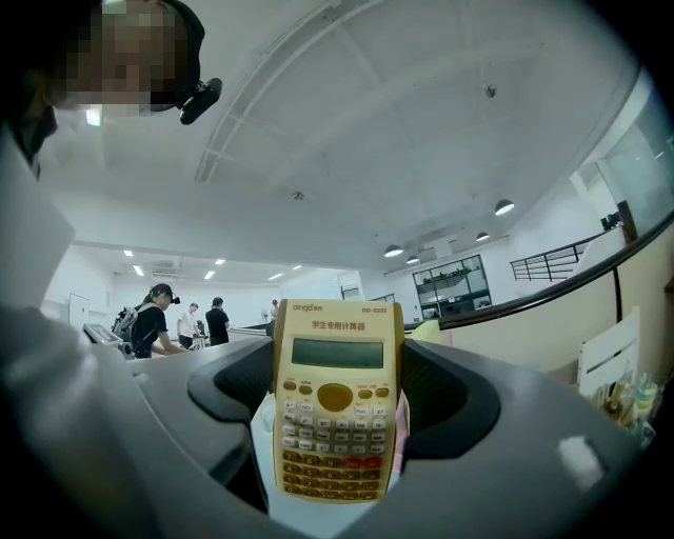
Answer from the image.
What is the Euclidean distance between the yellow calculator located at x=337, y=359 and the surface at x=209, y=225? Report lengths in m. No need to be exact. ~3.0 m
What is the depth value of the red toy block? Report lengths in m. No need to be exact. Red toy block not visible
